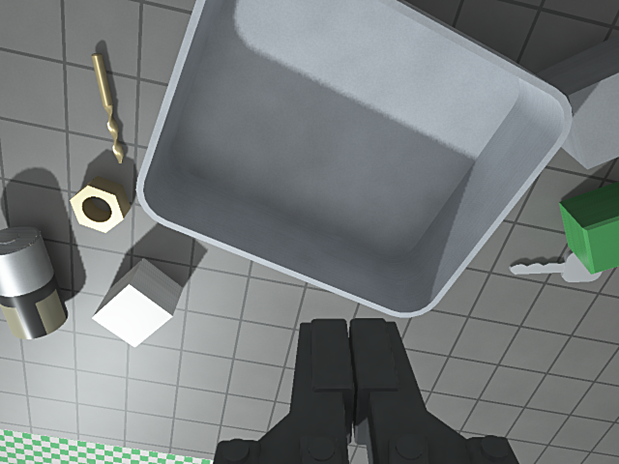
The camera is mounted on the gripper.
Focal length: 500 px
What distance lies between the block at (594,227) and the tips of the gripper? Use millimeters. No need to be exact. Don't use digits.
one hundred ninety-two millimetres
Would the hand remain short of the nut at (96,214) following a 400 millimetres forward move along its axis? Yes or no?
no
State the distance between the gripper fingertips and the spot at pixel (360,306). Use millimeters. No need to be exact. Don't use digits.
two hundred three millimetres
The key at (564,267) closer than 300 millimetres to the fingertips? Yes or no?
yes
